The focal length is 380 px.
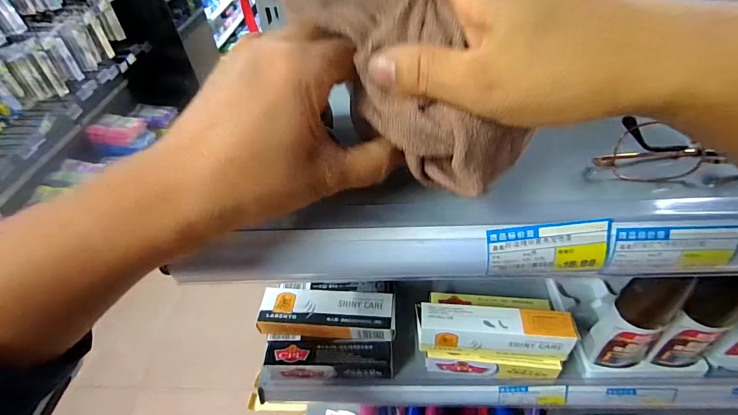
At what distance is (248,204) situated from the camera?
0.541 ft

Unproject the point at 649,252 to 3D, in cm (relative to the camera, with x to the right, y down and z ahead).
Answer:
(16.4, 2.6, 22.2)

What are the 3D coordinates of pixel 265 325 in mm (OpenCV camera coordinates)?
(-108, 123, 396)

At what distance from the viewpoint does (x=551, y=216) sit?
0.228 metres

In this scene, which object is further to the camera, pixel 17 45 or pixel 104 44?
pixel 104 44

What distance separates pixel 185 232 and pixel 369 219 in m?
0.107

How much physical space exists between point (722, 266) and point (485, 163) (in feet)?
0.550

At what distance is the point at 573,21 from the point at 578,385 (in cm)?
38.4

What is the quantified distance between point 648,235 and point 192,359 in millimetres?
2400

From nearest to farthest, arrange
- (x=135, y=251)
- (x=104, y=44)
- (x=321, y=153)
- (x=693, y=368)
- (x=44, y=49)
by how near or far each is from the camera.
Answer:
(x=135, y=251)
(x=321, y=153)
(x=693, y=368)
(x=44, y=49)
(x=104, y=44)

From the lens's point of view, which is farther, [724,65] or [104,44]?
[104,44]

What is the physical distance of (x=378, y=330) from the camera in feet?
1.244

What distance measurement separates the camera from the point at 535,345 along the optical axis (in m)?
0.354

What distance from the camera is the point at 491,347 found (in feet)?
1.202

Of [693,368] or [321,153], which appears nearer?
[321,153]

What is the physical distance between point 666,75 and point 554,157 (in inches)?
5.33

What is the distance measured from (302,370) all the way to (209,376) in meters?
2.141

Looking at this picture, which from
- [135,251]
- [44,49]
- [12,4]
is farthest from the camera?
[44,49]

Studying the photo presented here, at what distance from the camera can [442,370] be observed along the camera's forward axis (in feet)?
1.302

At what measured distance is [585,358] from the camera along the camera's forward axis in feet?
1.265

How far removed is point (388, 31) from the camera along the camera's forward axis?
176 millimetres

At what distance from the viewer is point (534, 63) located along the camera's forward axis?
13.8 centimetres

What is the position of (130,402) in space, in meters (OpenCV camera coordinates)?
(-1.018, 0.833, 1.617)
